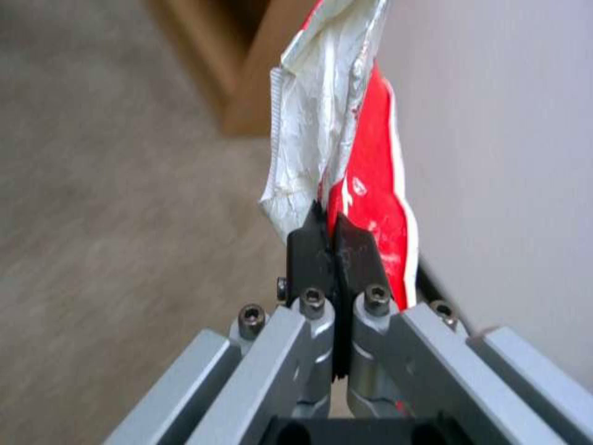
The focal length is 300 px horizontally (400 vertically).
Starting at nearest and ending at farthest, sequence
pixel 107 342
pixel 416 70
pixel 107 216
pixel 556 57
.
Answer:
pixel 107 342 < pixel 107 216 < pixel 556 57 < pixel 416 70

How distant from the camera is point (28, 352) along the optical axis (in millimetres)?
239

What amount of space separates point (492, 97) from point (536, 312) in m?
0.337

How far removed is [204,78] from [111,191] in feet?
0.994

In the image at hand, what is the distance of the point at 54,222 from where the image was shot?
11.90 inches

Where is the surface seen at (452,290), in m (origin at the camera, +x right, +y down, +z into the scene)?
(0.360, 0.116, 0.698)

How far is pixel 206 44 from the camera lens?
1.872 ft

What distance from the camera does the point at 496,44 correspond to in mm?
578

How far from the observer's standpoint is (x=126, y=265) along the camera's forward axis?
0.324 m

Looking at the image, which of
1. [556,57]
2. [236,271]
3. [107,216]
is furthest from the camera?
[556,57]

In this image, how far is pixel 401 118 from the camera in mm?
704

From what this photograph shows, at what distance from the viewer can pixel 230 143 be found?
0.562 m

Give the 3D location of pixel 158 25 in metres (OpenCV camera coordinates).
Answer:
(-0.295, -0.316, 0.633)

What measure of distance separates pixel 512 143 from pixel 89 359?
2.350 feet

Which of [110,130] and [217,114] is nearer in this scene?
[110,130]

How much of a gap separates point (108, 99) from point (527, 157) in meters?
0.734

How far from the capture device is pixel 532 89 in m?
0.558

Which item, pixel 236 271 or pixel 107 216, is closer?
pixel 107 216

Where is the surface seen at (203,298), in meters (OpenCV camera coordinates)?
(-0.112, 0.067, 0.359)

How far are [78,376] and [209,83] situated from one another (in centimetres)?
45.6

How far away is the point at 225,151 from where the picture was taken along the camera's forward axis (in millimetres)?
543

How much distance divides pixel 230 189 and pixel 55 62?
268mm
